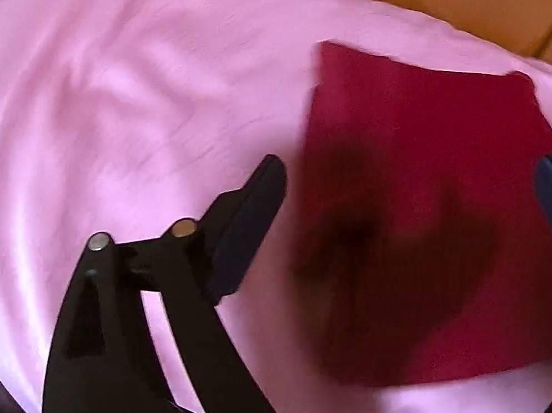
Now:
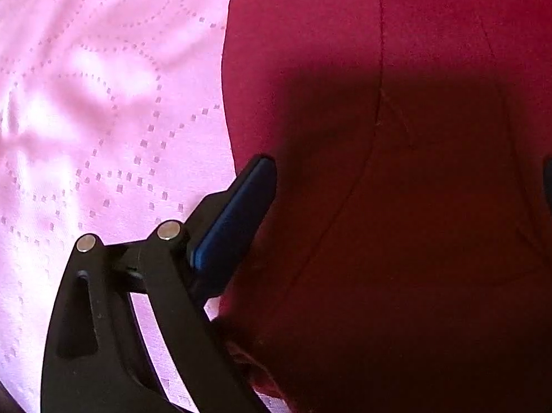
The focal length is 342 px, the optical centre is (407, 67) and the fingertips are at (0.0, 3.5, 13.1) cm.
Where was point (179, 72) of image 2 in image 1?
[242, 86]
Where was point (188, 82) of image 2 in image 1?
[249, 96]
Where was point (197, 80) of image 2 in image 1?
[254, 96]
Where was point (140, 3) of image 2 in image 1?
[203, 20]
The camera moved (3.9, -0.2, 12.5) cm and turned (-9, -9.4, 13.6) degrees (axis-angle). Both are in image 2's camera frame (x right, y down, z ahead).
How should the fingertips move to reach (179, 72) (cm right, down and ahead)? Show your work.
In image 1: (242, 86)
Lens distortion: too large to triangulate
Depth ~ 16.9 cm
Right of the camera ~ -13.4 cm
Down from the camera ~ 0.3 cm
Offset = (right, down, depth) - fingertips = (-13.4, 0.3, 16.9) - (0.0, 3.5, 13.1) = (-13.4, -3.2, 3.8) cm
Between the fingers? no
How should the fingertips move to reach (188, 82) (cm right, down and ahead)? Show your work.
In image 1: (249, 96)
Lens distortion: too large to triangulate
Depth ~ 16.5 cm
Right of the camera ~ -12.4 cm
Down from the camera ~ 0.9 cm
Offset = (right, down, depth) - fingertips = (-12.4, 0.9, 16.5) - (0.0, 3.5, 13.1) = (-12.4, -2.6, 3.4) cm
Between the fingers? no
